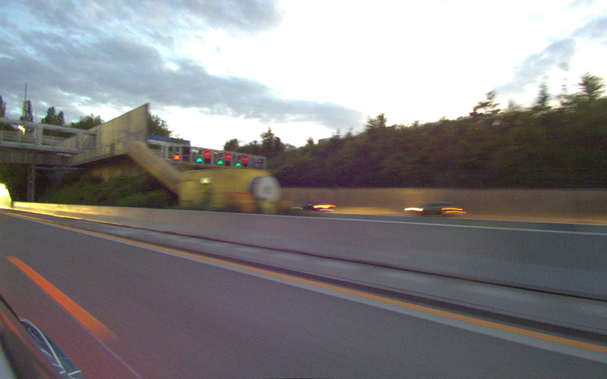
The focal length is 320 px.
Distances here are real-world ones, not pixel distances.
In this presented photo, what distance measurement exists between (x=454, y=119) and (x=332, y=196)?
761 inches

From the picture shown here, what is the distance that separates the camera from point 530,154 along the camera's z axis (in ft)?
101

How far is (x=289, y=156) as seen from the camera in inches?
2410

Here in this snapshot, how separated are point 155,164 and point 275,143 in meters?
46.4

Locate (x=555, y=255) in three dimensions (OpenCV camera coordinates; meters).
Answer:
(3.58, 0.90, 4.39)

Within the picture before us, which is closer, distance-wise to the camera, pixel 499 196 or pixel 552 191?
pixel 552 191

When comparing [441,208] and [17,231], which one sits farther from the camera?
[441,208]

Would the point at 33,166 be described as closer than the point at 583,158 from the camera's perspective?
No

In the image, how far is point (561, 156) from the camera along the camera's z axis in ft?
95.5

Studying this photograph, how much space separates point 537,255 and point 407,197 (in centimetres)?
3205

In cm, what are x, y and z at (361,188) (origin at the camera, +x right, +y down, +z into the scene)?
(819, -1, 4096)

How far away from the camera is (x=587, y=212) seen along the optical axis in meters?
25.1

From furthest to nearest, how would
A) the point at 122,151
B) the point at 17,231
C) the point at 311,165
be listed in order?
the point at 311,165
the point at 122,151
the point at 17,231

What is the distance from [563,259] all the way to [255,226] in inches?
252

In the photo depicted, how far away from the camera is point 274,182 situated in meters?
18.4

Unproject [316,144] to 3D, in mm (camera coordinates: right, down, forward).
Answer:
(3517, -8453, 62394)

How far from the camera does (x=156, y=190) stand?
24.6 metres

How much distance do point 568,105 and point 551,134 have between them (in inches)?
176

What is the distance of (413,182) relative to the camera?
37557 millimetres

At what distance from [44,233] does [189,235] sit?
23.2ft

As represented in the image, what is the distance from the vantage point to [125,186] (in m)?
24.9

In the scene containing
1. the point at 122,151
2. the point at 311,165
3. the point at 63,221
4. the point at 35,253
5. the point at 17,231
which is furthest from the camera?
the point at 311,165

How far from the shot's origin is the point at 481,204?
30.3 meters
